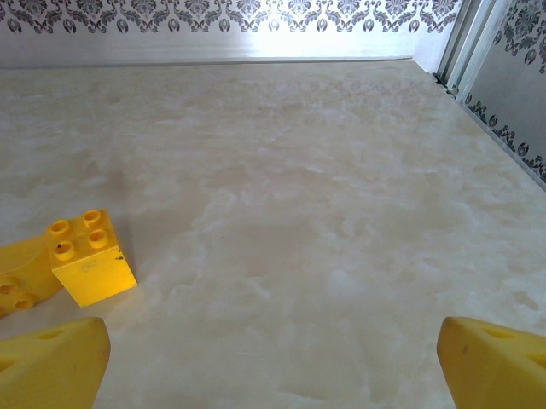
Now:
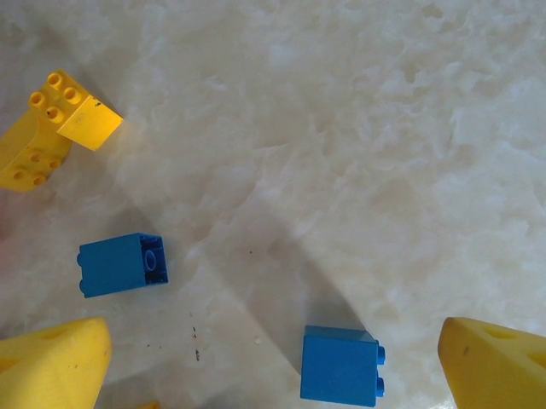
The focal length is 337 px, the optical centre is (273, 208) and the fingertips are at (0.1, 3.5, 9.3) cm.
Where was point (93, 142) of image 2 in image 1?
[85, 297]
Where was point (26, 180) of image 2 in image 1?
out of view
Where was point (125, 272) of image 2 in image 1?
out of view
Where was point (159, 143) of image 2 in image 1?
[162, 330]
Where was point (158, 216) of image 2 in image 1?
out of view
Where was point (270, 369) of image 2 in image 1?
out of view
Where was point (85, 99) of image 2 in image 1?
[110, 247]
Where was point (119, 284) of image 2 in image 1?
out of view
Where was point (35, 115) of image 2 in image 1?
[44, 242]
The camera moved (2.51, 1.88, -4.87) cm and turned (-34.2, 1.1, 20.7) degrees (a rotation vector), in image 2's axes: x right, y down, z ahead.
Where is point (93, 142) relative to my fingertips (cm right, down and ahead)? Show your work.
Same point in image 1: (85, 297)
Lens distortion: small, but there's too little parallax to triangulate reliably
Depth ≈ 23.6 cm
Right of the camera = (x − centre x) × depth ÷ focal length = (93 − 273) × 23.6 ÷ 337 = -12.6 cm
Down from the camera = (y − centre y) × depth ÷ focal length = (142 − 208) × 23.6 ÷ 337 = -4.6 cm
From the fingertips = (right, down, depth) − fingertips = (-12.6, -4.6, 23.6) − (0.1, 3.5, 9.3) = (-12.7, -8.1, 14.3) cm
Would closing now pinch that exact spot? no
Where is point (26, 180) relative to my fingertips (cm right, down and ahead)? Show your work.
Same point in image 1: out of view, so can't triangulate
Depth ≈ 22.9 cm
Right of the camera ≈ -17.0 cm
Down from the camera ≈ -1.9 cm
From the fingertips = (right, down, depth) − fingertips = (-17.0, -1.9, 22.9) − (0.1, 3.5, 9.3) = (-17.1, -5.4, 13.6) cm
Would closing now pinch that exact spot? no
